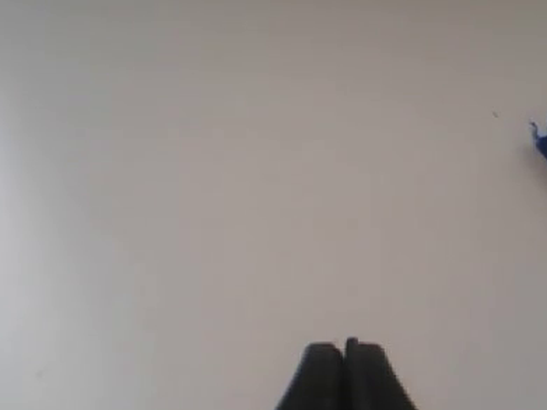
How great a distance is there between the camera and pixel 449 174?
357mm

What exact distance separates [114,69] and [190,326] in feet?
0.76

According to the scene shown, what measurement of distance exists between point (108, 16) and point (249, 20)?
105 millimetres

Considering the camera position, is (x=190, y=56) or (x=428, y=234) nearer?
(x=428, y=234)

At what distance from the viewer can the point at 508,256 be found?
308mm

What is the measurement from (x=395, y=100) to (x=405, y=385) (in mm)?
205

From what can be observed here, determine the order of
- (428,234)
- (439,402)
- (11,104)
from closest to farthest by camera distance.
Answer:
(439,402), (428,234), (11,104)

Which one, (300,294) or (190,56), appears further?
(190,56)

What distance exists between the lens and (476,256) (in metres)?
0.31

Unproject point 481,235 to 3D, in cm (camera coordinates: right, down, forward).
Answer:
(9.9, 1.5, 32.0)

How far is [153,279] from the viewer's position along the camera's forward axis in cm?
31.2

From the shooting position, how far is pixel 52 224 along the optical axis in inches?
13.60

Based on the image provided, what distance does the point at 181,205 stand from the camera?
0.35 m

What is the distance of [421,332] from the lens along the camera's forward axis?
27.8 centimetres

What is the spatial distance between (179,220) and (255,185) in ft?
0.14

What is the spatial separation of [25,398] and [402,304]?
15.2 centimetres

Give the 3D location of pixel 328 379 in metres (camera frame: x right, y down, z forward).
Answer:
(0.008, 0.025, 0.099)

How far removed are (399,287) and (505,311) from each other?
46 millimetres

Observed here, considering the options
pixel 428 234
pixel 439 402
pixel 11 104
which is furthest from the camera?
pixel 11 104

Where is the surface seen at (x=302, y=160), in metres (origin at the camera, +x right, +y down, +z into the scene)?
(0.016, -0.024, 0.374)

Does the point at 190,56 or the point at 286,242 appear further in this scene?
the point at 190,56

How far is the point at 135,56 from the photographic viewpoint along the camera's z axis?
0.47m

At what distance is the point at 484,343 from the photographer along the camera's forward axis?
272 mm
